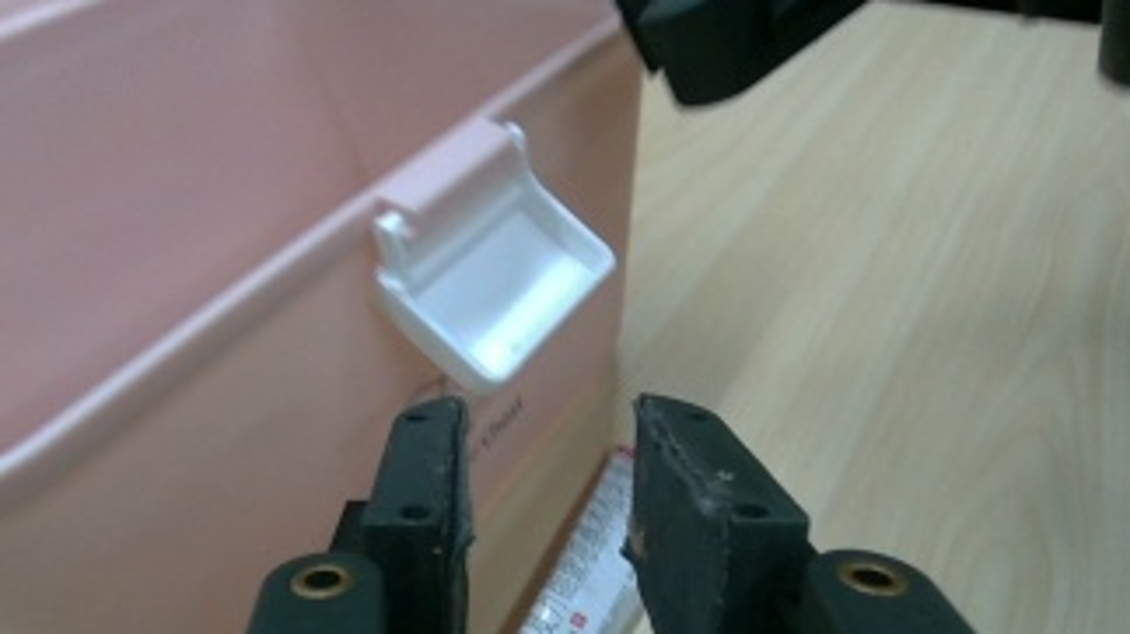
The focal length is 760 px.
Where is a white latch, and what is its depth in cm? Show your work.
Location: (491, 271)
Opposite edges: (409, 162), (544, 341)
Size in the image = √((544 - 409)² + (341 - 162)²) = 224 px
Physical size ≈ 4.2 cm
Depth = focal length · physical size / size in the image = 760 · 4.2 / 224 = 14.2 cm
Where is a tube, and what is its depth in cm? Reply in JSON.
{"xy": [585, 611], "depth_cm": 19.7}
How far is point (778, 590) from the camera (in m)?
0.067
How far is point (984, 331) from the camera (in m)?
0.281
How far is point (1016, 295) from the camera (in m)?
0.293
